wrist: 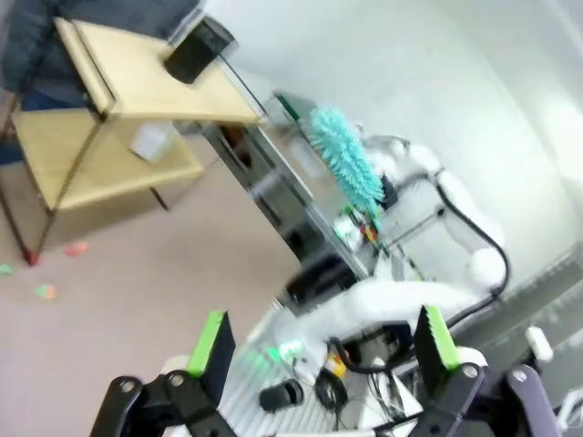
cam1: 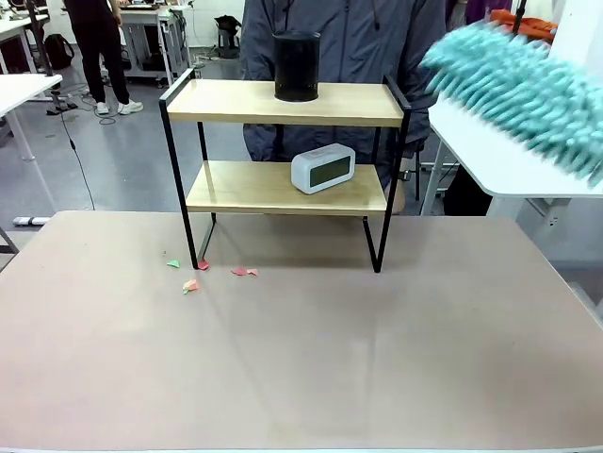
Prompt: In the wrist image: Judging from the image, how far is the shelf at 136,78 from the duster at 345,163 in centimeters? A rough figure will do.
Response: about 43cm

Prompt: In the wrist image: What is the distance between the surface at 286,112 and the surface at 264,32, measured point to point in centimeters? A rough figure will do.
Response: about 101cm

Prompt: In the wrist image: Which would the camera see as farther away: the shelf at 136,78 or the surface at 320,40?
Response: the surface at 320,40

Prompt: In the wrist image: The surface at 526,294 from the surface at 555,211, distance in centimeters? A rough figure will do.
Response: about 98cm

